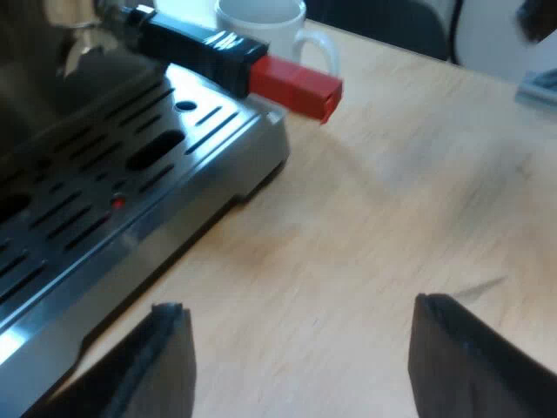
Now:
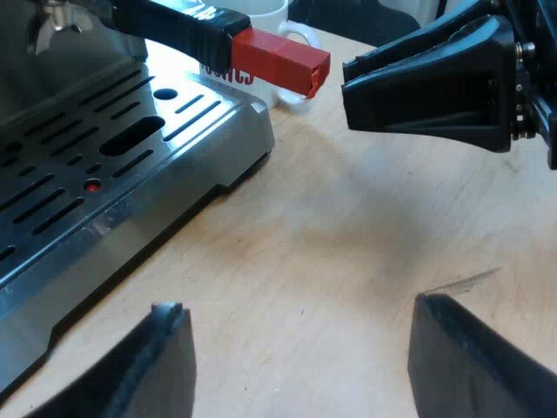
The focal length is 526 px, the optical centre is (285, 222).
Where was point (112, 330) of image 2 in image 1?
hidden
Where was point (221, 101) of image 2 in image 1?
[239, 112]
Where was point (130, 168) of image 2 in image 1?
[153, 182]
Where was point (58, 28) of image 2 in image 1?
[86, 50]
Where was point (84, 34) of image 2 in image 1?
[110, 52]
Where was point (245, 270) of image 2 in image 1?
[262, 278]
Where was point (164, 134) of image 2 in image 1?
[184, 148]
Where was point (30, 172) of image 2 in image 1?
[60, 188]
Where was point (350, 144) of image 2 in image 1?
[365, 149]
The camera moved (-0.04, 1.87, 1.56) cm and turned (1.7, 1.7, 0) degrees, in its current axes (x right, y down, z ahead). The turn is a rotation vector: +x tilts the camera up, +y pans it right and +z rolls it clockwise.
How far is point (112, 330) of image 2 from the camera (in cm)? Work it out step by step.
In image 1: hidden, so can't triangulate
Depth by eye ≈ 31.5 cm
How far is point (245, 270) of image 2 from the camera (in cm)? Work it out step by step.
In image 1: (262, 278)
Lens distortion: small
With the camera's turn undone = (262, 278) rotated by (-1.7, -1.7, 0) degrees = (246, 294)
Parallax in y = 294 - 270 = 24 px
Pixels from centre = 294 - 222 = 72 px
Depth = (focal length · move down - pixels from centre · move ahead) / parallax = (526 · 1.87 - 72 · 1.56) / 24 = (983.62 - 112.32) / 24 = 871.3 / 24 = 36.3 cm
